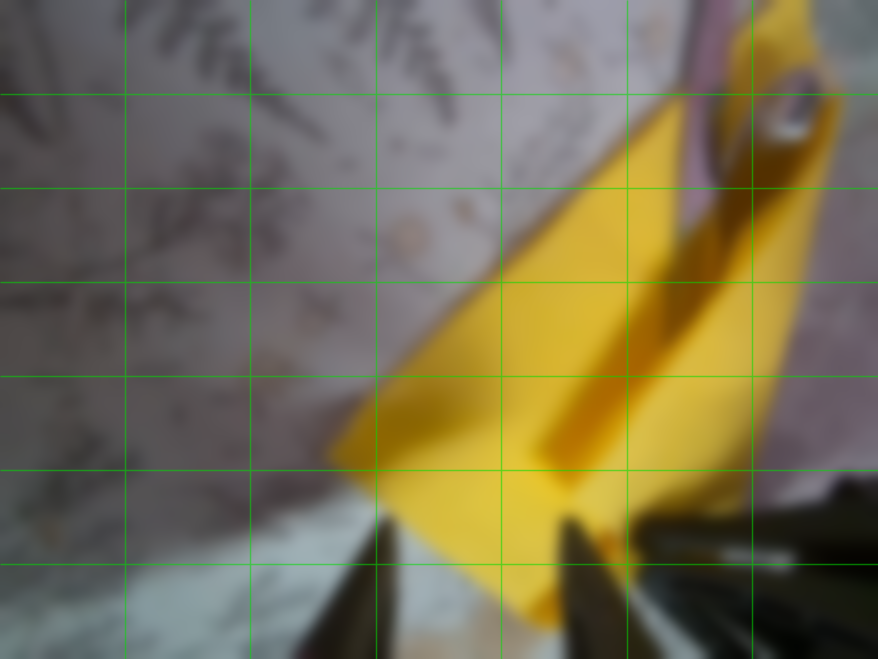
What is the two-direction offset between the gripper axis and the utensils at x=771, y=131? Right by 9.2 centimetres; up by 7.2 centimetres.
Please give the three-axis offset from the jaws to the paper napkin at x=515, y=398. Right by 1.1 centimetres; up by 0.9 centimetres; forward by 3.5 centimetres.
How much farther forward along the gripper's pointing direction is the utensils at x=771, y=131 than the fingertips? About 7.7 centimetres.
